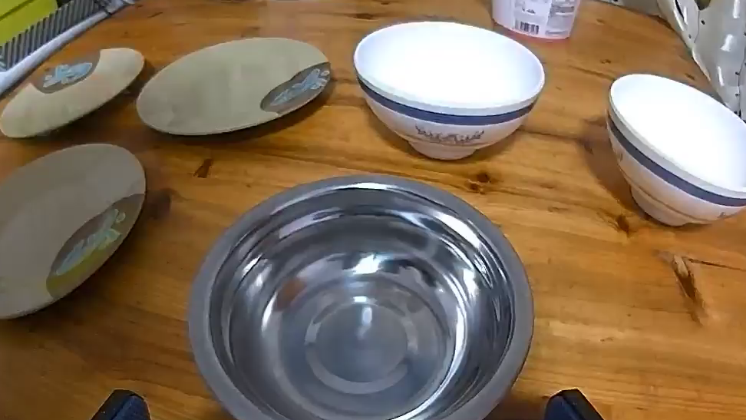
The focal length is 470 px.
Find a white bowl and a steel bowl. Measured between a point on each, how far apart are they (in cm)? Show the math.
White bowl: pixel (657, 150), depth ≈ 19.2 cm
Steel bowl: pixel (358, 319), depth ≈ 20.6 cm
Offset across the image ≈ 17.0 cm
Depth offset = 20.6 - 19.2 = 1.4 cm
Total distance = sqrt(offset across the image^2 + depth offset^2) = sqrt(17.0^2 + 1.4^2) = 17.1 cm
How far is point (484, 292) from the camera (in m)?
0.186
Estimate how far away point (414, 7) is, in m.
0.469
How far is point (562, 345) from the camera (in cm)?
19.4
